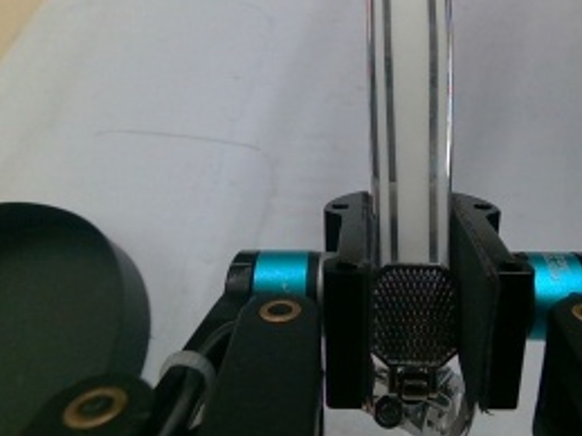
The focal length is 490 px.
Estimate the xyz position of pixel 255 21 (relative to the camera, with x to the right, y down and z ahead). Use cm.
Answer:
(-2.6, -14.9, 37.5)

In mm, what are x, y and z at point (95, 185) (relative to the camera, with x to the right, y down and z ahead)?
(-122, -21, 328)

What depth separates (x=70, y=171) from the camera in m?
0.338

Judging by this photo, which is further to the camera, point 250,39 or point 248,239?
point 250,39

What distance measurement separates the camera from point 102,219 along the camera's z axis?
31.5cm

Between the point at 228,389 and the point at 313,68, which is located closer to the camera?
the point at 228,389

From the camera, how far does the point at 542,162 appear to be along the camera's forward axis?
0.273 meters

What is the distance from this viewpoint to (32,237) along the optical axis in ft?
1.027

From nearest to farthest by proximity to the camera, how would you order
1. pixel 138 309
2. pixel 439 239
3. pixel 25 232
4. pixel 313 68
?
1. pixel 439 239
2. pixel 138 309
3. pixel 25 232
4. pixel 313 68

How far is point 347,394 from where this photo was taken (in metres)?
0.079

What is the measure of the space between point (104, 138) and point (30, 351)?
0.141 m

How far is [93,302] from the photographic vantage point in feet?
0.945

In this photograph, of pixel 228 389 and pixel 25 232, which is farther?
pixel 25 232

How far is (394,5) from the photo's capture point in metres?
0.086

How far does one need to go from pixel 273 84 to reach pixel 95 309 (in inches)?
7.07

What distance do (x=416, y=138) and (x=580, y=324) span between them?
0.130ft

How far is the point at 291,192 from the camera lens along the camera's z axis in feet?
0.976

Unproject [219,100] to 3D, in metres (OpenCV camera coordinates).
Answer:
(-0.048, -0.081, 0.343)

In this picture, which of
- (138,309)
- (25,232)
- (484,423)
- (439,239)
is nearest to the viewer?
(439,239)

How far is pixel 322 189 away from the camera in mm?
294

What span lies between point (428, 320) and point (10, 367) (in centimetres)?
26.7

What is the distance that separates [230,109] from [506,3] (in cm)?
21.6
